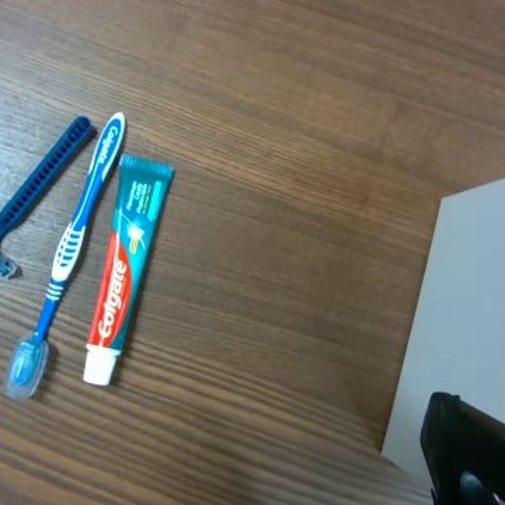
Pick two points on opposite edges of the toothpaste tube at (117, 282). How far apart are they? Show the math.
True size ≈ 14.3 cm
Opposite edges: (92, 383), (148, 162)
Apparent size = √((148 - 92)² + (383 - 162)²) = 228 px
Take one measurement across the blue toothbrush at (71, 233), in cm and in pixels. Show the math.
True size ≈ 18.6 cm
Opposite edges: (15, 399), (112, 116)
Apparent size = √((112 - 15)² + (399 - 116)²) = 299 px
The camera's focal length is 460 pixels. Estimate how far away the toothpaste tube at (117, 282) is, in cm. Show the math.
Depth = focal length × true size / apparent size = 460 × 14.3 / 228 = 28.9 cm
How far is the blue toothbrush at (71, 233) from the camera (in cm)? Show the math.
Depth = focal length × true size / apparent size = 460 × 18.6 / 299 = 28.6 cm
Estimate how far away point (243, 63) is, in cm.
31.7
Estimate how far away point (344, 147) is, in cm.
32.0
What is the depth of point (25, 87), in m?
0.299
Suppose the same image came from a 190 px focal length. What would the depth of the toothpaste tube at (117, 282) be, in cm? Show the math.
Depth = focal length × true size / apparent size = 190 × 14.3 / 228 = 11.9 cm
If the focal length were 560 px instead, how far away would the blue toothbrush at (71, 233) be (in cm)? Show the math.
Depth = focal length × true size / apparent size = 560 × 18.6 / 299 = 34.8 cm
